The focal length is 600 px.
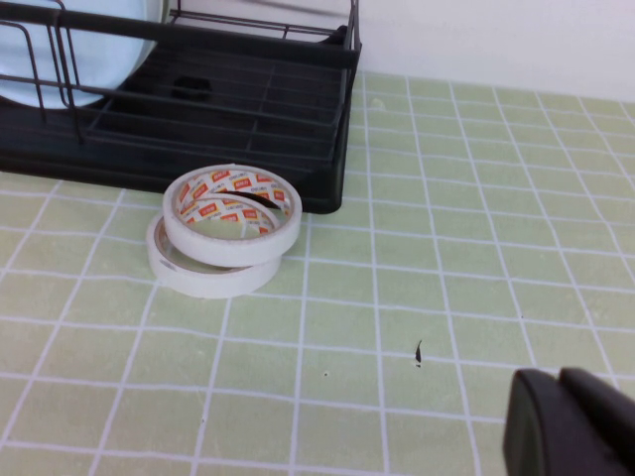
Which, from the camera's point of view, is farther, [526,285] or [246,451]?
[526,285]

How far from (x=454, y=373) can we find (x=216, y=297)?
0.530 feet

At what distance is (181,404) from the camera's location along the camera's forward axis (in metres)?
0.339

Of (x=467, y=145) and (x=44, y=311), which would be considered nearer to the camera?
(x=44, y=311)

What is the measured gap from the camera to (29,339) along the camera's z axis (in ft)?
1.173

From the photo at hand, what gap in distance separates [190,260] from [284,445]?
14.7cm

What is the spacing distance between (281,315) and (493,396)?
0.468 ft

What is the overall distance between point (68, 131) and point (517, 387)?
45.5cm

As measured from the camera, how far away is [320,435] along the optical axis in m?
0.337

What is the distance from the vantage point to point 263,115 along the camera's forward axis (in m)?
0.523

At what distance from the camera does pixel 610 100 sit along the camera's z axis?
2.333 feet

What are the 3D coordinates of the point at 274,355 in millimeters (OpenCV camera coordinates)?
(-25, 65, 373)

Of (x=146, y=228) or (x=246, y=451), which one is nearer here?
(x=246, y=451)

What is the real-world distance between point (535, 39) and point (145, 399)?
0.572 m

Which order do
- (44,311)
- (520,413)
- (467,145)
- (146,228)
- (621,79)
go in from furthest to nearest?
(621,79) → (467,145) → (146,228) → (44,311) → (520,413)

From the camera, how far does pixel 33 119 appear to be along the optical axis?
49.0 cm

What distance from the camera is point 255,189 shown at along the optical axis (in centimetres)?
46.6

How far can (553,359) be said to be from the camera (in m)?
0.402

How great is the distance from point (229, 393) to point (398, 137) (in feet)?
1.113

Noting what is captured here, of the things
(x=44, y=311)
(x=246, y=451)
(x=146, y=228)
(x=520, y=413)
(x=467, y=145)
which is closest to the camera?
(x=520, y=413)

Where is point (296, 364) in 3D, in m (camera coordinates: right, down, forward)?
(-0.012, 0.070, 0.370)

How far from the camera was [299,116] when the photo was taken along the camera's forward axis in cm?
55.6

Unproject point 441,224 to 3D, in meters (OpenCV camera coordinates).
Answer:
(0.103, -0.022, 0.495)
